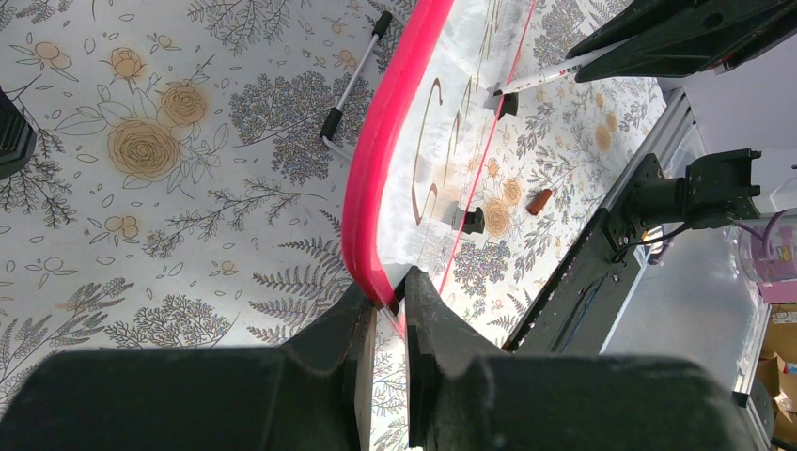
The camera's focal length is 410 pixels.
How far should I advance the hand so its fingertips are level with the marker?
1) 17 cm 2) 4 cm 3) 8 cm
1) 17 cm
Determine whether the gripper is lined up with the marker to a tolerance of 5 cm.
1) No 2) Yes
1) No
